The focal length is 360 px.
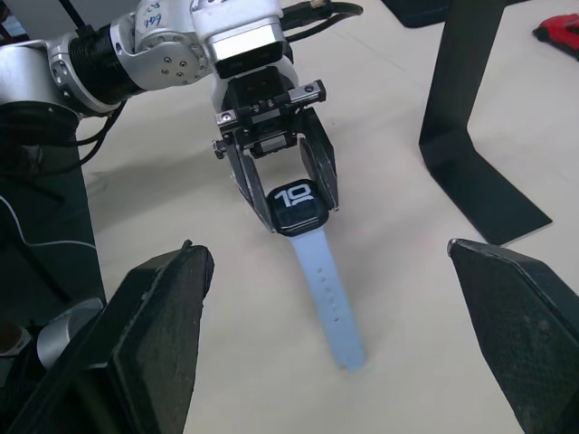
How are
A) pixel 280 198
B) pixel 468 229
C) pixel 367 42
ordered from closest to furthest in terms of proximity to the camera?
1. pixel 280 198
2. pixel 468 229
3. pixel 367 42

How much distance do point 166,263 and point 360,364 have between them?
0.194m

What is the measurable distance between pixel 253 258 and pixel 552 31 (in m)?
0.444

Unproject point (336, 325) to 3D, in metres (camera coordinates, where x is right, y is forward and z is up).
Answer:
(0.030, 0.223, -0.069)

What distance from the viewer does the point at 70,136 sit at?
28.5 centimetres

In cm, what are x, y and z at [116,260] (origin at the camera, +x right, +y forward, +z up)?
(-15.5, 31.7, -4.0)

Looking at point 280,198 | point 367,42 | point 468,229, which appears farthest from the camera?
point 367,42

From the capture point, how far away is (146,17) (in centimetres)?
24.9

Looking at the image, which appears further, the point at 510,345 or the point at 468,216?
the point at 468,216

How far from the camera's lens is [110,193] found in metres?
0.371

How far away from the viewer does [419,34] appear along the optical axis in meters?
0.478

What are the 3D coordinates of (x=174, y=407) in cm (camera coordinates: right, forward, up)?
(-2.3, 7.0, -3.8)

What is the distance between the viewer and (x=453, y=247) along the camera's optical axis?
0.101 meters

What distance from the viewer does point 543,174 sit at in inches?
12.07

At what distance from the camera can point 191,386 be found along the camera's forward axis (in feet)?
0.269

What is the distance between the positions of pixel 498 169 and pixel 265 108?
226 mm

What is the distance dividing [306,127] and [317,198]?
0.051 metres

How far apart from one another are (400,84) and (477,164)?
0.146 meters

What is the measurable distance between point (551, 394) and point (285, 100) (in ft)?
0.648

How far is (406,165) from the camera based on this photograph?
0.337 meters

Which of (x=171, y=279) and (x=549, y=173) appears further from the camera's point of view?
(x=549, y=173)

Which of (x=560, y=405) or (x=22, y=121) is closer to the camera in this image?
(x=560, y=405)

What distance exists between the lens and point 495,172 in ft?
1.036
